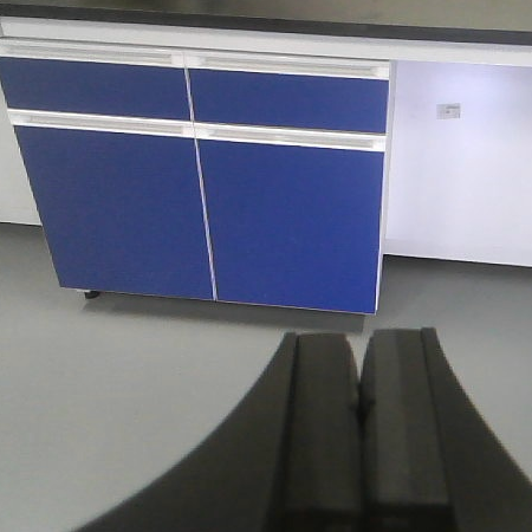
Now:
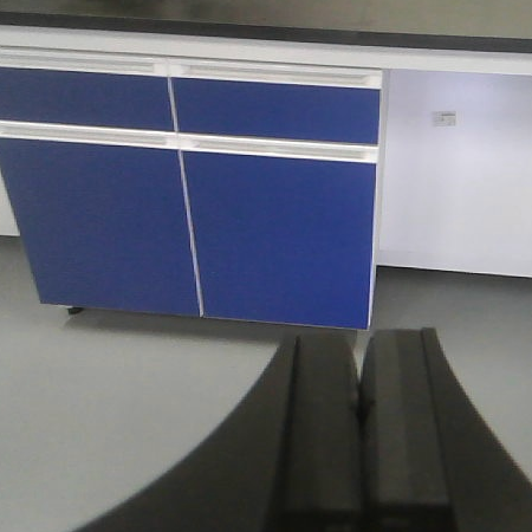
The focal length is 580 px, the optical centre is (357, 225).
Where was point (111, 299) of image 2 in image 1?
[127, 284]
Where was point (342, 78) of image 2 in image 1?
[351, 69]
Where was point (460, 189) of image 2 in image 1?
[465, 180]
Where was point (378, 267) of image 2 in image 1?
[385, 256]
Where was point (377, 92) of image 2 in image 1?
[386, 83]
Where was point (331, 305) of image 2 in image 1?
[339, 290]
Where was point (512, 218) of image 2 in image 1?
[515, 208]
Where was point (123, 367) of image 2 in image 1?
[139, 348]
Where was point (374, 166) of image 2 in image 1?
[382, 154]
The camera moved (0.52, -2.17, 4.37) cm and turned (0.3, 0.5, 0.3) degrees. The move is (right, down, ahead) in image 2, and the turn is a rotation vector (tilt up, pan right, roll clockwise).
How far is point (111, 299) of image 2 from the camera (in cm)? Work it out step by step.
In image 1: (127, 284)
Lens distortion: small
Corrected for the turn = (127, 284) rotated by (-0.3, -0.5, -0.3) degrees = (121, 289)
Parallax in x = 121 - 111 = 10 px
Pixels from centre = 121 - 357 = -236 px
Depth = (focal length × move right - pixels from centre × move ahead) / parallax = (580 × 0.52 - (-236) × 4.37) / 10 = (301.6 - (-1031.32)) / 10 = 1332.92 / 10 = 133.3 cm
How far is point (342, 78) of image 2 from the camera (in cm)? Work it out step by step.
In image 1: (351, 69)
Lens distortion: small
Corrected for the turn = (351, 69) rotated by (-0.3, -0.5, -0.3) degrees = (345, 72)
Parallax in y = 72 - 78 = -6 px, too small to triangulate
Depth ≈ 102.2 cm
